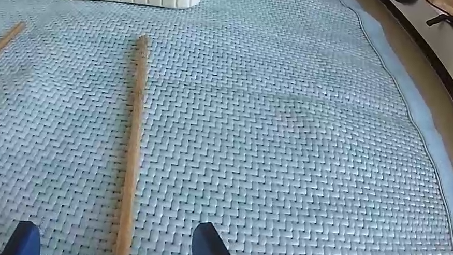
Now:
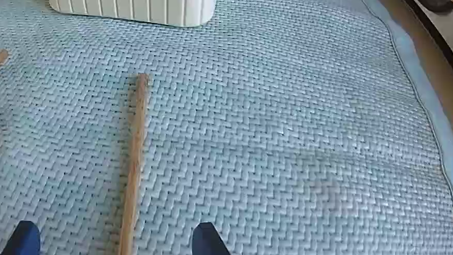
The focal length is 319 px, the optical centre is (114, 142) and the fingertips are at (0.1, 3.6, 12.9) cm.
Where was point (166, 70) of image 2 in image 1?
[162, 35]
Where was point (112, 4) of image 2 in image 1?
out of view
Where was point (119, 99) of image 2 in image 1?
[124, 55]
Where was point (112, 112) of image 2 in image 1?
[118, 64]
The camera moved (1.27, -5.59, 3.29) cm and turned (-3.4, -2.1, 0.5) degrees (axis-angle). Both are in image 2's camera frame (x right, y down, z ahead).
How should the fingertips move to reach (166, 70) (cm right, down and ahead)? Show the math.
Same point in image 1: (162, 35)
Lens distortion: too large to triangulate
Depth ~ 22.0 cm
Right of the camera = (x - centre x) * depth / focal length = (166 - 114) * 22.0 / 319 = 3.6 cm
Down from the camera = (y - centre y) * depth / focal length = (70 - 142) * 22.0 / 319 = -5.0 cm
Offset = (right, down, depth) - fingertips = (3.6, -5.0, 22.0) - (0.1, 3.6, 12.9) = (3.5, -8.6, 9.1) cm
Between the fingers? no
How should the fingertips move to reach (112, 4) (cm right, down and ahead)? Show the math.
Same point in image 1: out of view, so can't triangulate
Depth ~ 25.9 cm
Right of the camera ~ -0.2 cm
Down from the camera ~ -11.9 cm
Offset = (right, down, depth) - fingertips = (-0.2, -11.9, 25.9) - (0.1, 3.6, 12.9) = (-0.3, -15.5, 13.0) cm
Between the fingers? no
